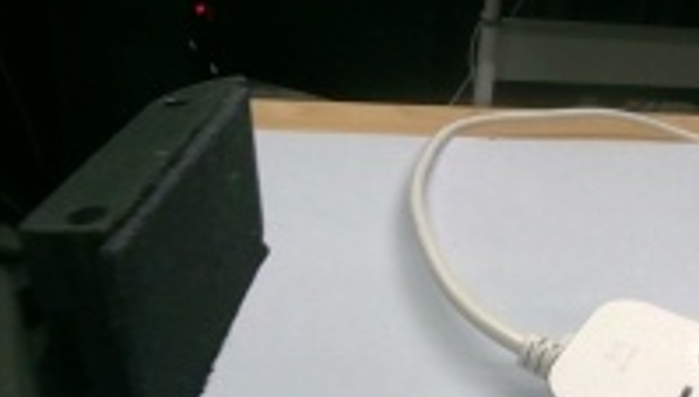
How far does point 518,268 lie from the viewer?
347mm

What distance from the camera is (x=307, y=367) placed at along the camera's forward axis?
0.289 meters

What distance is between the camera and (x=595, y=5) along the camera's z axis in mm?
2103

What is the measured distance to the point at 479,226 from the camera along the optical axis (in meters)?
0.381

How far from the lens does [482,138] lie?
479mm

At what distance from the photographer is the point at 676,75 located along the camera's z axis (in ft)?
6.102

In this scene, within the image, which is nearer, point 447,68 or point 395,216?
point 395,216

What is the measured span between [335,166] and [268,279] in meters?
0.116

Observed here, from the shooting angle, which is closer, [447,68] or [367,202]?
[367,202]

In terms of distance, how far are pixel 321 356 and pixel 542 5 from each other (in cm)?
201.7

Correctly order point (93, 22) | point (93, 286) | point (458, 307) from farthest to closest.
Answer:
point (93, 22) → point (458, 307) → point (93, 286)

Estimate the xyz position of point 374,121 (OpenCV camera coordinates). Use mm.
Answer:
(18, -54, 532)

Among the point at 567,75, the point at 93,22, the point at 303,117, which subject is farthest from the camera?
the point at 567,75

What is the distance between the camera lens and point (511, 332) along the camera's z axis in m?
0.272

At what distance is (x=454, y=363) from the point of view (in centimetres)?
28.9

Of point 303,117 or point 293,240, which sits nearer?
point 293,240

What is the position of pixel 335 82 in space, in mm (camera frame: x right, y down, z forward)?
(-32, -308, 2043)

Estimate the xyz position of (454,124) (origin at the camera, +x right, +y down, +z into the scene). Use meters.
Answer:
(0.068, -0.047, 0.484)

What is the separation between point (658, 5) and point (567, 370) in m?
2.100

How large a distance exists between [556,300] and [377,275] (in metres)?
0.079

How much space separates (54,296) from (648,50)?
1961 mm

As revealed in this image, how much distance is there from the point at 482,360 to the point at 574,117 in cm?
28.5

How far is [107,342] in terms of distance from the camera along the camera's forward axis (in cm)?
8.0
